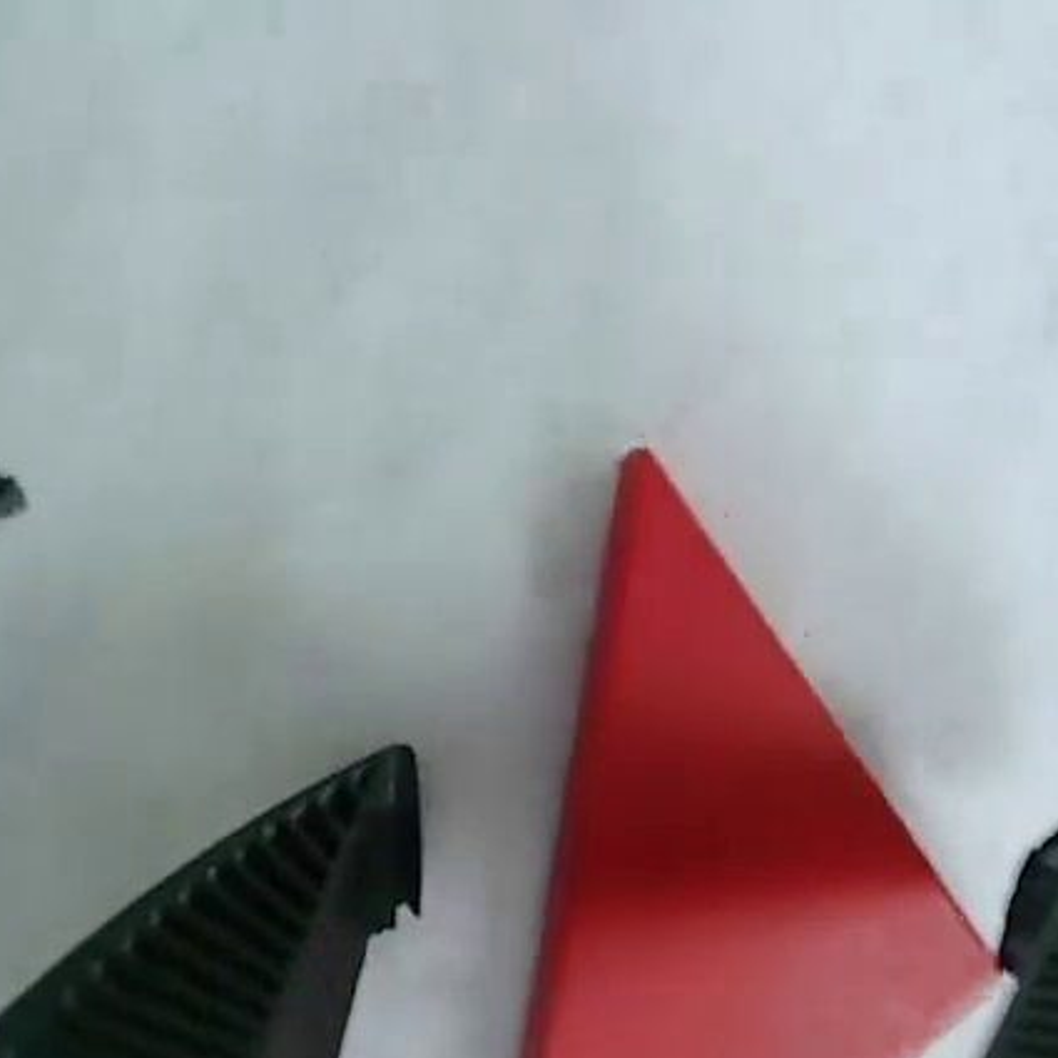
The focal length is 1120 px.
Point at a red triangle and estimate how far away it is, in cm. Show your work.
Pixel: (708, 957)
Opposite edges: (564, 822), (940, 882)
Size in pixels = sqrt((940 - 564)^2 + (882 - 822)^2) = 381 px
Real size ≈ 5.0 cm
Distance from the camera = focal length * real size / size in pixels = 1120 * 5.0 / 381 = 14.7 cm
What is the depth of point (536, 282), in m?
0.135
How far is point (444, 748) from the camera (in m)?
0.139
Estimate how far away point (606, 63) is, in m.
0.132
